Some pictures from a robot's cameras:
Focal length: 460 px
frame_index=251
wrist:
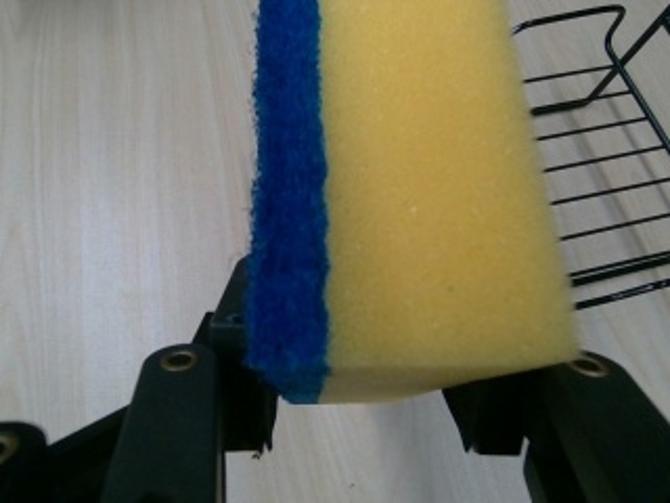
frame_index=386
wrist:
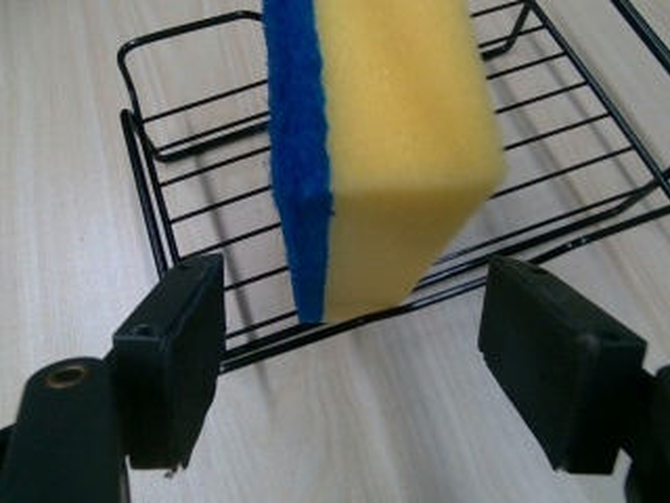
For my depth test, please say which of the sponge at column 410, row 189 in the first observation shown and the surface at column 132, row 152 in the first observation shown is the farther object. The farther one is the surface at column 132, row 152 in the first observation shown.
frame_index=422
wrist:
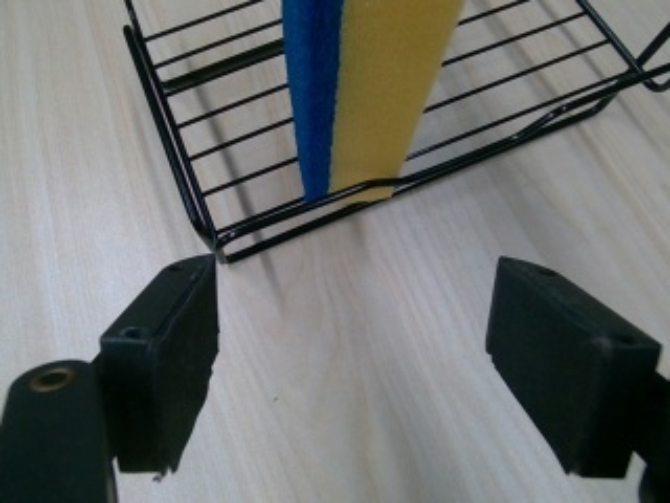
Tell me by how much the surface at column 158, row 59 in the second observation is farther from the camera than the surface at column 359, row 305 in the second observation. 4.7 in farther.
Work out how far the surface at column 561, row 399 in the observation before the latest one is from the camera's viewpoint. The depth is 3.0 in.
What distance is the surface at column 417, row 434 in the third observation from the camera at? Maybe 7.2 in.
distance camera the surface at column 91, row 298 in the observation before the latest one 8.1 in or so.
